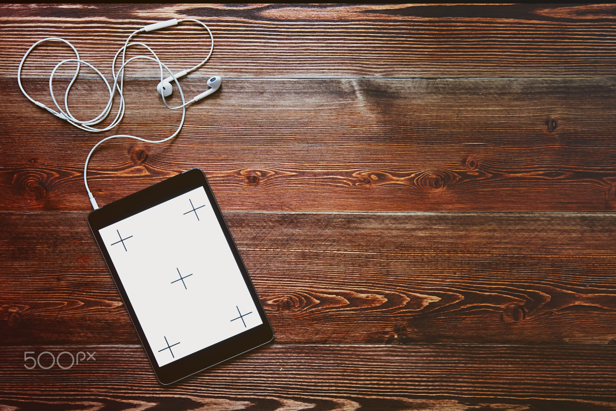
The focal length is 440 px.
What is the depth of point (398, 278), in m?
0.479
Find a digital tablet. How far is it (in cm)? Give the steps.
Pixel: (180, 275)
Edges: (141, 190), (219, 362)
Size in pixels = √((219 − 141)² + (362 − 190)²) = 189 px
Real size ≈ 20.0 cm
Depth = focal length × real size / size in pixels = 440 × 20.0 / 189 = 46.6 cm
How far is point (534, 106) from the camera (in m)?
0.490
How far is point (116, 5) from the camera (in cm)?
49.2
